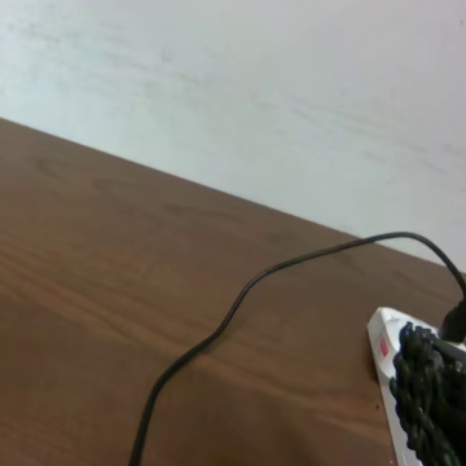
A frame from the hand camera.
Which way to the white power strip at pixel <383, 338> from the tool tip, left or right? right
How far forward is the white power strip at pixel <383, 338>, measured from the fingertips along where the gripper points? 20.8 centimetres
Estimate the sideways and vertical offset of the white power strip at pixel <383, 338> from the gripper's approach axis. right 17.2 centimetres; down 15.4 centimetres
